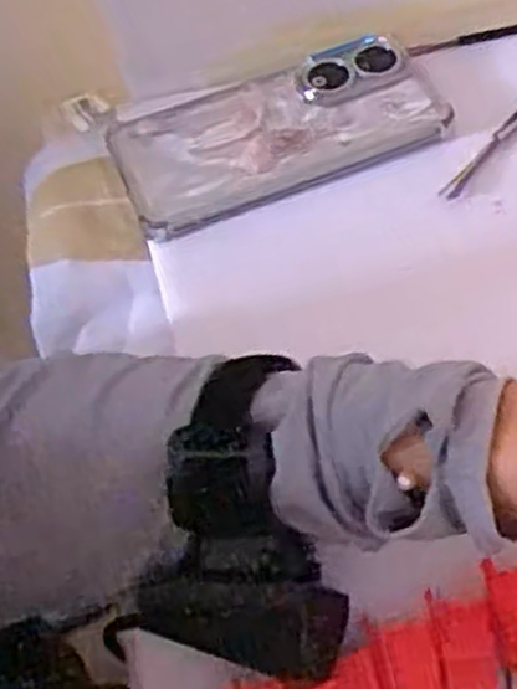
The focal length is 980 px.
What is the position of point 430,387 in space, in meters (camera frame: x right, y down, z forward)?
(0.056, 0.014, 0.317)

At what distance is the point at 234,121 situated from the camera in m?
0.491

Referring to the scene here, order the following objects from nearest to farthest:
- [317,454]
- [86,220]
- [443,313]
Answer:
[317,454]
[443,313]
[86,220]

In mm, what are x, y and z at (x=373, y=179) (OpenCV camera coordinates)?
(56, -81, 473)

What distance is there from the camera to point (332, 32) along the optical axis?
52.3cm

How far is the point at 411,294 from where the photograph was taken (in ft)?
1.475

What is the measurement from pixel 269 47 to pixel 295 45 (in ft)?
0.048

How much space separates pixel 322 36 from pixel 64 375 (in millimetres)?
252

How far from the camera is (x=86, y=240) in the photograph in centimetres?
48.3

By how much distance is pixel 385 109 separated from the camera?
1.589 feet

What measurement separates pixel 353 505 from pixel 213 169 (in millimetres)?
211

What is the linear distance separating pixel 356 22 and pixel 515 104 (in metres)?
0.102

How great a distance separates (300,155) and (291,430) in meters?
0.190

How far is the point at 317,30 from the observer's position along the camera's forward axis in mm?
522

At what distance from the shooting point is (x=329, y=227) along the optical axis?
466 millimetres

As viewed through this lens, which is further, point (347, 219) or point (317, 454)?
point (347, 219)

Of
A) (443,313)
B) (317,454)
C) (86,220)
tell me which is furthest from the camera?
(86,220)

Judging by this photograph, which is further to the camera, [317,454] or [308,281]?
[308,281]

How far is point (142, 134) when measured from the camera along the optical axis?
495 millimetres

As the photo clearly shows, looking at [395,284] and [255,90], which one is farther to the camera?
[255,90]

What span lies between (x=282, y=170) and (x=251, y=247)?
0.042 m

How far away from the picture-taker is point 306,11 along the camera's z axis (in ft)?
1.689

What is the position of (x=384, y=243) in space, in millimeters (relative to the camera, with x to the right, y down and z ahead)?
(60, -48, 460)
